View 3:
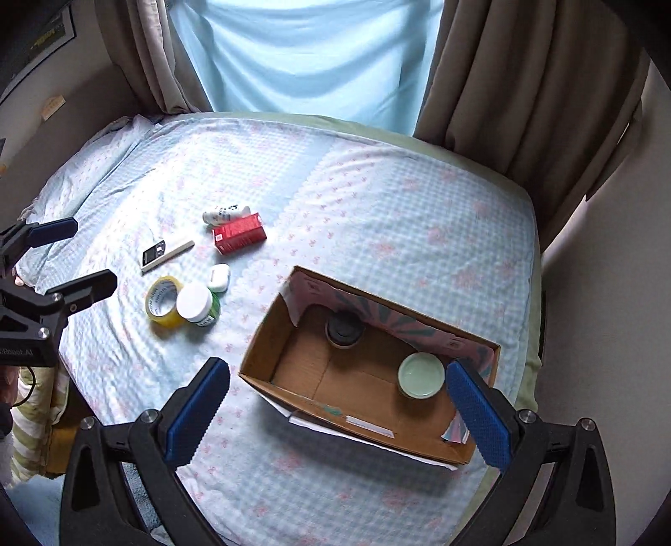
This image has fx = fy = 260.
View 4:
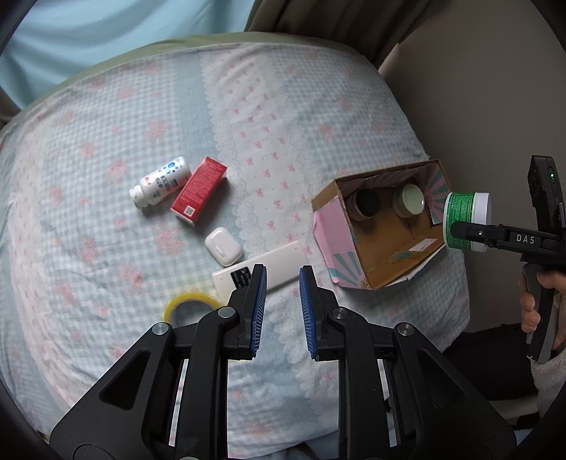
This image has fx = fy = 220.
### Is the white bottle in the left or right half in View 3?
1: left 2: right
1

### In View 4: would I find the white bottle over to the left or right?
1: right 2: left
2

